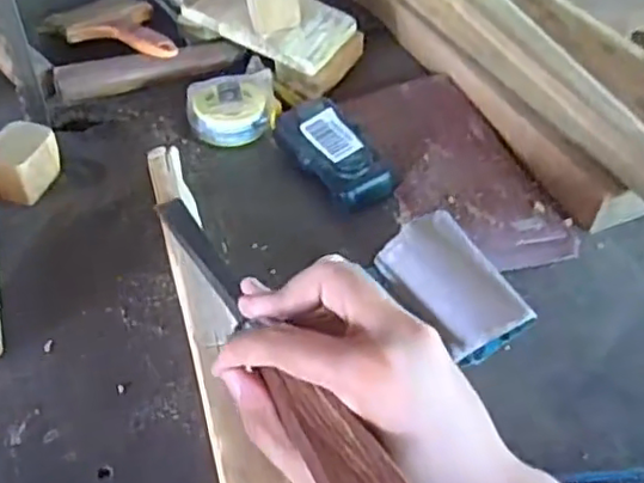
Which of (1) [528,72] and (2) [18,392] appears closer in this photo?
(2) [18,392]

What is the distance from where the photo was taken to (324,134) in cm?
52.1

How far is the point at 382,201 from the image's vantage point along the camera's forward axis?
51.0 cm

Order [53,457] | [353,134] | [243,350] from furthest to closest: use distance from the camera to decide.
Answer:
1. [353,134]
2. [53,457]
3. [243,350]

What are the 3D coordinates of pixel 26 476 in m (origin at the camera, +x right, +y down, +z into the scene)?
(-0.155, 0.123, 0.361)

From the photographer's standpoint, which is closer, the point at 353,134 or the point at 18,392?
the point at 18,392

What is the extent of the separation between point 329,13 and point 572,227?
259 mm

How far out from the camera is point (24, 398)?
39.1 cm

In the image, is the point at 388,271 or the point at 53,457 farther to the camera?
the point at 388,271

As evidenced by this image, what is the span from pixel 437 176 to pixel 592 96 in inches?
4.30

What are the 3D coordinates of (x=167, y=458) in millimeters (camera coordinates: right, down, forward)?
(-83, 115, 377)

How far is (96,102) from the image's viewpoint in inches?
23.00

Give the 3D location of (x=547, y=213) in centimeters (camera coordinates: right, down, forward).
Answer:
(14.7, -1.9, 51.2)

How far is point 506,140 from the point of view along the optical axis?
56.3 centimetres

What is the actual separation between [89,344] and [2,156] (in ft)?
0.56

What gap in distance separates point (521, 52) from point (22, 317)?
0.39 m

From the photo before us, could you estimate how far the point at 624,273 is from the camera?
1.602 feet

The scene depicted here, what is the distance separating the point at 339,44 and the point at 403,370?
0.36 metres

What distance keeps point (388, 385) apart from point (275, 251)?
204mm

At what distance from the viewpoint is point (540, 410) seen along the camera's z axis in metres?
0.41

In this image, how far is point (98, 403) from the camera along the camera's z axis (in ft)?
1.29

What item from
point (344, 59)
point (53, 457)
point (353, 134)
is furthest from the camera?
point (344, 59)

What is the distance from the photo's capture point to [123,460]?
37.4 centimetres
